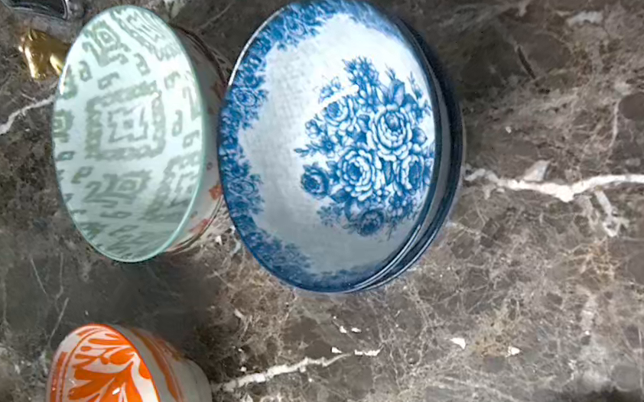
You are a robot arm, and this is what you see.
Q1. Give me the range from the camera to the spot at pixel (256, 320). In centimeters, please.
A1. 34.5 centimeters.

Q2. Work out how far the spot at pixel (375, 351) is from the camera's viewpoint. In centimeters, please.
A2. 28.9 centimeters.

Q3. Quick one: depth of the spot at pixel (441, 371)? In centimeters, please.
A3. 26.2 centimeters.

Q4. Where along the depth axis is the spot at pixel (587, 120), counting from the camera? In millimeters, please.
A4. 217 millimeters.

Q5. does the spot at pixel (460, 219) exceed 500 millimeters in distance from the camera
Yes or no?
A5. No.

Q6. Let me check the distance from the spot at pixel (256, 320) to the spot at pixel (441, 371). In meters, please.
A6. 0.132 meters.

